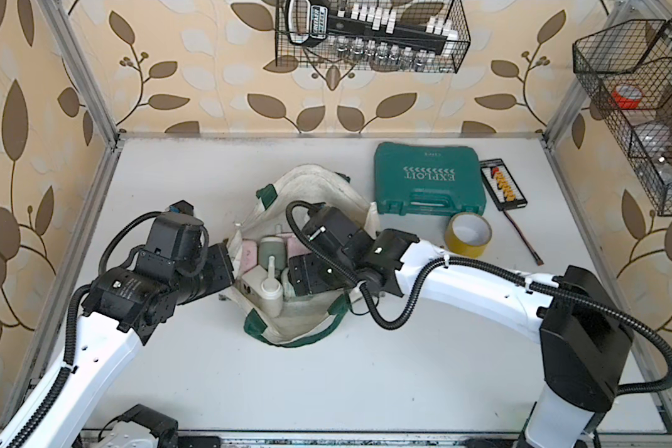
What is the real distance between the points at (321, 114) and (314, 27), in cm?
34.2
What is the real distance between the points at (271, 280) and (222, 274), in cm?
19.1
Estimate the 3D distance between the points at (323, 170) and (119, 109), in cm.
65.0
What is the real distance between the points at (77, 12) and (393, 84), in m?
0.730
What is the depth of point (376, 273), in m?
0.600
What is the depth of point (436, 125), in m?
1.234
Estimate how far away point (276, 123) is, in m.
1.226
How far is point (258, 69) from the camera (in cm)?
109.8
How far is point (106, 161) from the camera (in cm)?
123.6
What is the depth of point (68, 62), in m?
1.053
